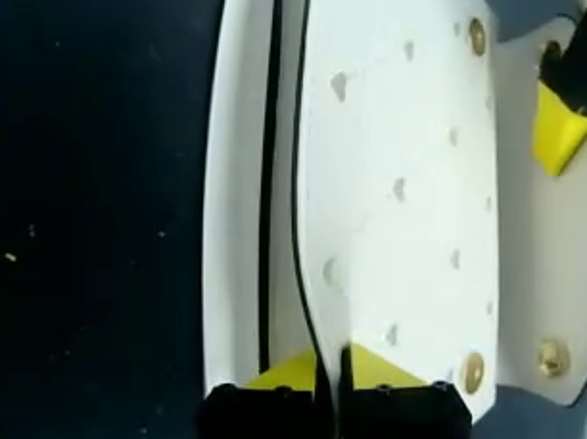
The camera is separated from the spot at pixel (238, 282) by 136 mm.
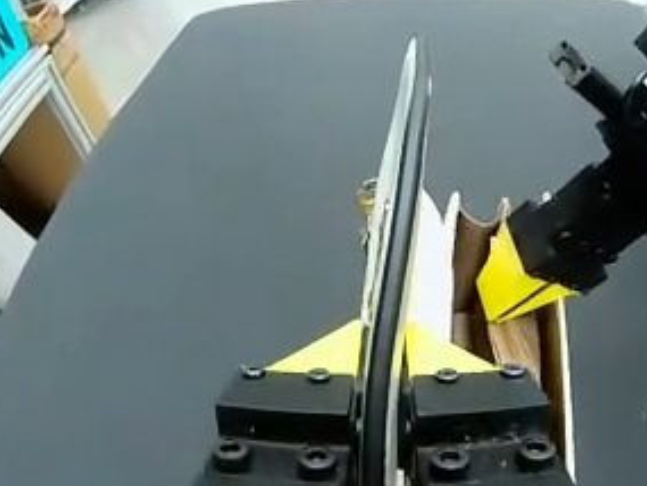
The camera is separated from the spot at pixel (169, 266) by 406 mm.
